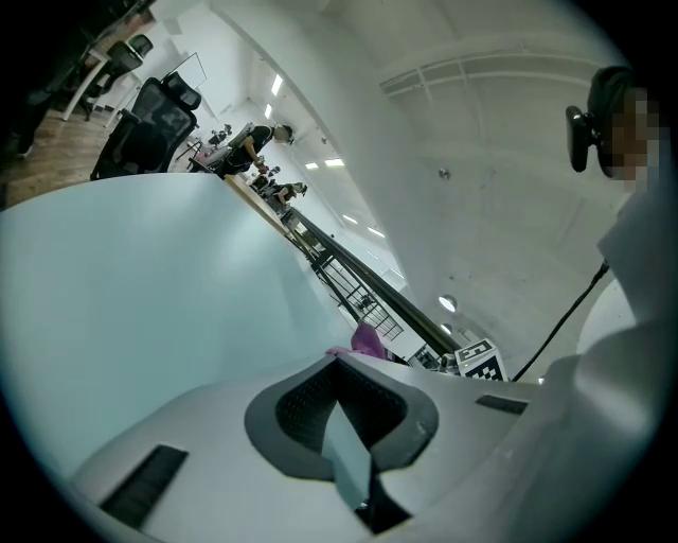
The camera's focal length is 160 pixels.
i need the depth for the point at 466,247
(A) 1.56 m
(B) 6.19 m
(C) 0.79 m
(D) 3.11 m
-> (D) 3.11 m
Measure how far the point at 213,265 and the point at 466,247 are from each other.
(A) 2.35 m
(B) 4.30 m
-> (B) 4.30 m
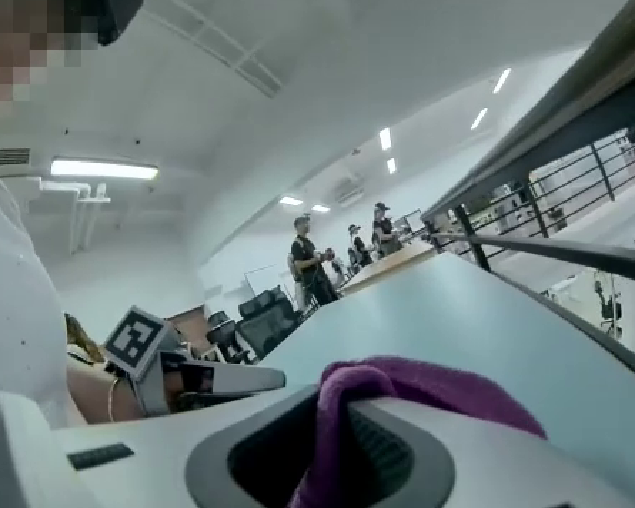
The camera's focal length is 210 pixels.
i need the depth for the point at 281,179
(A) 4.79 m
(B) 7.73 m
(C) 12.48 m
(D) 2.97 m
-> (D) 2.97 m
Measure how far the point at 129,277 and the point at 167,297 are from each other.
(A) 0.47 m
(B) 0.74 m
-> (B) 0.74 m
